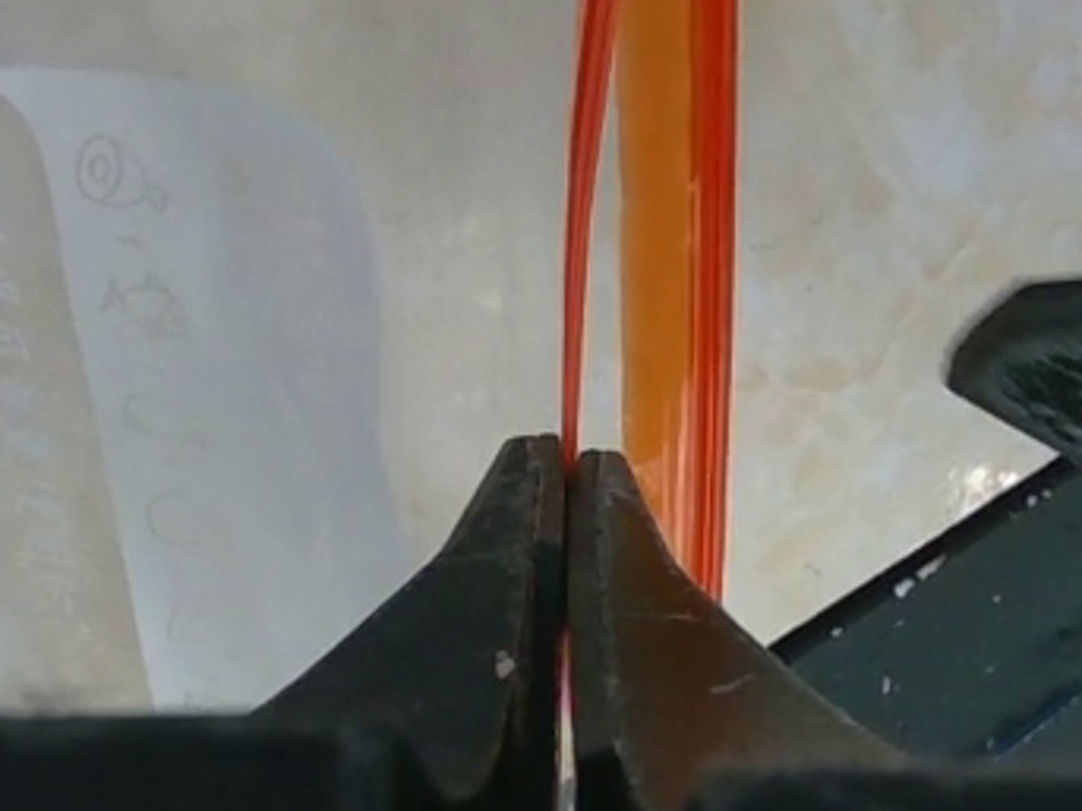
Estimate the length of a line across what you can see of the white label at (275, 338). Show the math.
Real span ≈ 5.5 cm
Edge pixels: (90, 396), (376, 307)
Span in pixels = √((376 − 90)² + (396 − 307)²) = 300 px
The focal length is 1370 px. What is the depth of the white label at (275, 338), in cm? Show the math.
Distance from the camera = focal length × real span ÷ span in pixels = 1370 × 5.5 ÷ 300 = 25.1 cm
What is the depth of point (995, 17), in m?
0.327
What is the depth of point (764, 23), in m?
0.297
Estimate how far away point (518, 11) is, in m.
0.270
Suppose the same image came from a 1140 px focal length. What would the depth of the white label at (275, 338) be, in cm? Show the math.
Distance from the camera = focal length × real span ÷ span in pixels = 1140 × 5.5 ÷ 300 = 20.9 cm
